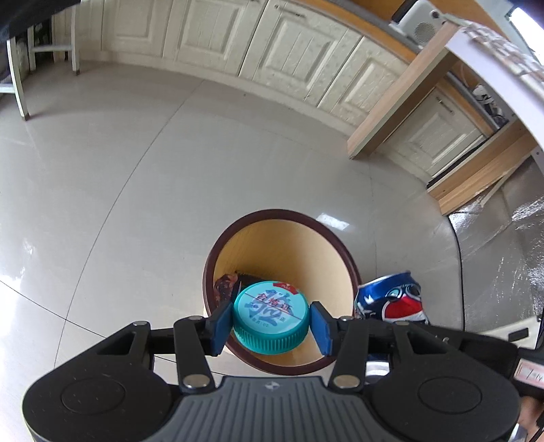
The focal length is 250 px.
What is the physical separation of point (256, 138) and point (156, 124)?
0.34m

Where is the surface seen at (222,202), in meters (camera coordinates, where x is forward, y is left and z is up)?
(0.665, 0.132, 0.124)

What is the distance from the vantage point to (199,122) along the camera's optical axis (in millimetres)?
756

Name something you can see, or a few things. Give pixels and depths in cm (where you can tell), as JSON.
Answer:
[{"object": "glossy pale tiled floor", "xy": [119, 177], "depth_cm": 58.4}, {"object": "teal plastic bottle cap", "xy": [271, 319], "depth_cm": 13.1}, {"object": "round waste bin", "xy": [217, 251], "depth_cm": 34.3}, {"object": "wooden panel", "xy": [404, 91], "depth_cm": 64.3}, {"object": "white tabletop", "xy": [490, 60]}]

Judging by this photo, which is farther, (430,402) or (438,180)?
(438,180)

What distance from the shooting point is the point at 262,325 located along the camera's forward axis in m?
0.13

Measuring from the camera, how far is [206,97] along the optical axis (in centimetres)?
82.2

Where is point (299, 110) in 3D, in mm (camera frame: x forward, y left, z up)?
(953, -114, 582)

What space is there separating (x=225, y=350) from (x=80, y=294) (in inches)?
14.09

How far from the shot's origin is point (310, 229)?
1.367 feet

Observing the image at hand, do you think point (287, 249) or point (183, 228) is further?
point (183, 228)

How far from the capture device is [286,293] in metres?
0.14

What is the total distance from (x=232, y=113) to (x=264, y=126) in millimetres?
128

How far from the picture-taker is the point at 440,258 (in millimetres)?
931

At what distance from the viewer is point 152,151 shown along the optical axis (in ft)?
2.14

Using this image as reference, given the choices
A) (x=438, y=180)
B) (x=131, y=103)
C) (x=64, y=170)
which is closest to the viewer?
(x=64, y=170)

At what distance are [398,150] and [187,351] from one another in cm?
121.3

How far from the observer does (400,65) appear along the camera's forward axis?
0.65 m
